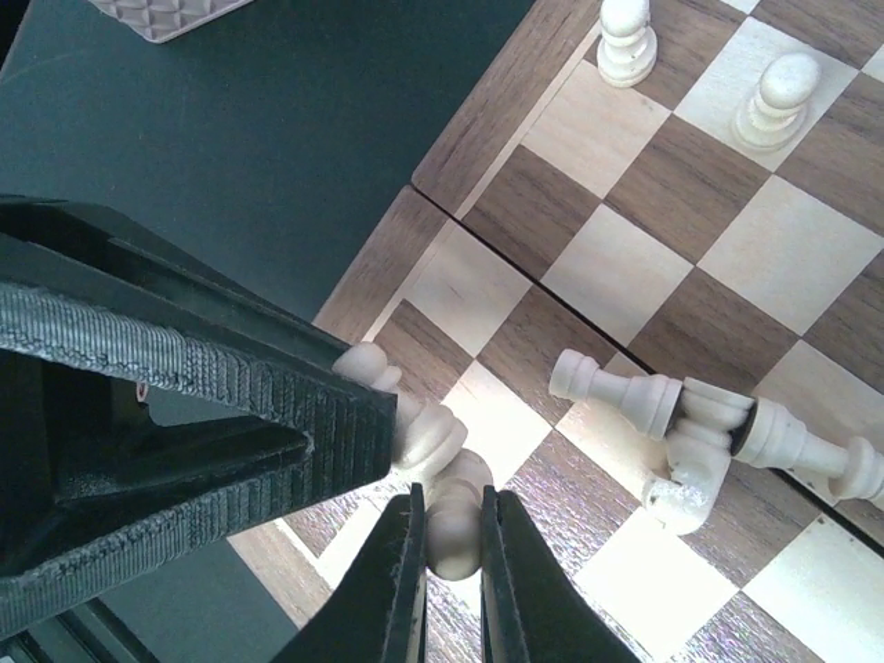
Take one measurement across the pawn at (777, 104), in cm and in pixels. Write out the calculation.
Physical span ≈ 2.6 cm
Edges: (747, 147), (812, 58)
Span in pixels = √((812 − 747)² + (147 − 58)²) = 110 px
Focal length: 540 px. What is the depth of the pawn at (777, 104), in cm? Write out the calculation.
Distance = focal length × physical span / span in pixels = 540 × 2.6 / 110 = 12.8 cm
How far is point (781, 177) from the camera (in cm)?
13.6
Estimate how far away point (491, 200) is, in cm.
16.4
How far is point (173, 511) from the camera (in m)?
0.088
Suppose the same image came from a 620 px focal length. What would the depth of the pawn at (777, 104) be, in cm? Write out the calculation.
Distance = focal length × physical span / span in pixels = 620 × 2.6 / 110 = 14.7 cm
